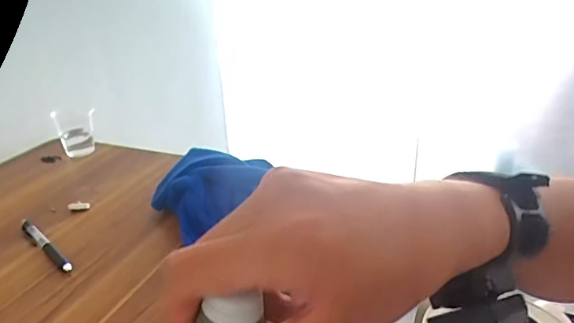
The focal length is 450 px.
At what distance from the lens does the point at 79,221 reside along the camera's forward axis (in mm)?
611

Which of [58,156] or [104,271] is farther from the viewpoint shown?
[58,156]

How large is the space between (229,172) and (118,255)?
0.533 ft

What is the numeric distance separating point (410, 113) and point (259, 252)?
1101 millimetres

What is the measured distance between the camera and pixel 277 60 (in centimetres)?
118.0

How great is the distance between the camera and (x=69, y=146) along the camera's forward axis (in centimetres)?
83.9

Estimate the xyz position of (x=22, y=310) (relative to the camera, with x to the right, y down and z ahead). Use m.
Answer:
(-0.268, 0.151, 0.460)

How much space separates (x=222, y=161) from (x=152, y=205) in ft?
0.419

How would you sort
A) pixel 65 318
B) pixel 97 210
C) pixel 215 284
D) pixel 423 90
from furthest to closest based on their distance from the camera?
1. pixel 423 90
2. pixel 97 210
3. pixel 65 318
4. pixel 215 284

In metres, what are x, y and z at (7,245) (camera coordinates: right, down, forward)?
(-0.346, 0.104, 0.561)

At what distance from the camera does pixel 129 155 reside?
0.821 m

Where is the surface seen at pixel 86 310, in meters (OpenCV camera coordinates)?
(-0.201, 0.150, 0.457)

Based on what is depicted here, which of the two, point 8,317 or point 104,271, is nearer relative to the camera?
point 8,317

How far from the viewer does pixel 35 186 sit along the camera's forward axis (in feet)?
2.270

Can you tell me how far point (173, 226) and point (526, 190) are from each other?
454mm

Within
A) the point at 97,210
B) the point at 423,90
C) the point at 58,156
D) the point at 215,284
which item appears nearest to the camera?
the point at 215,284

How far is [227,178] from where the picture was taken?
22.45 inches

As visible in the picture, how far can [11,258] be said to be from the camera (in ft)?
1.757

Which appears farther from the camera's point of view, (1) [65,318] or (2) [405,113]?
(2) [405,113]

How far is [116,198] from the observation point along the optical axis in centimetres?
66.0

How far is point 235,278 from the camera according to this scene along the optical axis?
6.17 inches

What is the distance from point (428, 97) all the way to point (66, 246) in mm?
884
